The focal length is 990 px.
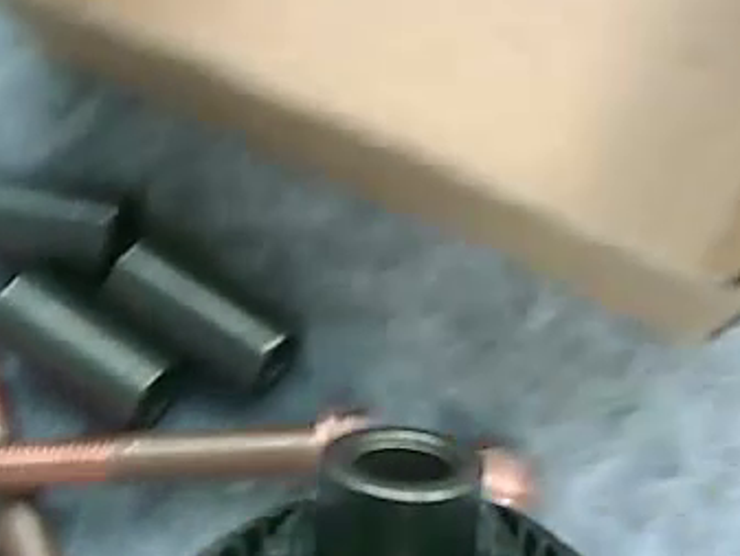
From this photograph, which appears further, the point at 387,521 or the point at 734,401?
the point at 734,401

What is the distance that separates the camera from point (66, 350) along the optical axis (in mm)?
189

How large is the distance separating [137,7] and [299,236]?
2.33 inches

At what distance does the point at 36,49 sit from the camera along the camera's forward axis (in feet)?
0.715

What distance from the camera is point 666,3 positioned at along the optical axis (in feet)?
0.654

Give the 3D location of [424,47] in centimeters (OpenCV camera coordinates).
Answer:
(1.1, -4.7, 20.4)

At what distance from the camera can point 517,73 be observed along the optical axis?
20.1 centimetres

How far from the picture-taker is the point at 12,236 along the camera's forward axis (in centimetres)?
19.6

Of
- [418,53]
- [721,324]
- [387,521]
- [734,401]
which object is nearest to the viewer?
[387,521]

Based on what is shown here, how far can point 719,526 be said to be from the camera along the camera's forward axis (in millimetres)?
180

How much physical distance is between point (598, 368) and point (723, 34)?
0.234ft

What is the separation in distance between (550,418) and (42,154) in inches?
4.62

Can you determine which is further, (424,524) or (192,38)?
(192,38)

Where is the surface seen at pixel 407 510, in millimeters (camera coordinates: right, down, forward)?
(4, 26, 108)

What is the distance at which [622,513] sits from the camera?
0.183 meters

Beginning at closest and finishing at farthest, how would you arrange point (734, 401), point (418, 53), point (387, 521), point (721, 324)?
1. point (387, 521)
2. point (721, 324)
3. point (734, 401)
4. point (418, 53)

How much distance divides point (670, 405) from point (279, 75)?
103 mm

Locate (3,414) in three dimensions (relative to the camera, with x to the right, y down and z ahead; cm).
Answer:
(-7.2, 2.7, 19.9)

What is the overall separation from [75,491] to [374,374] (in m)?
0.063

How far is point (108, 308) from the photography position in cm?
19.3

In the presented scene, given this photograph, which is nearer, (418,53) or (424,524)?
(424,524)

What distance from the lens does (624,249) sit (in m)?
0.147

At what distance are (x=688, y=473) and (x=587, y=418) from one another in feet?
0.071
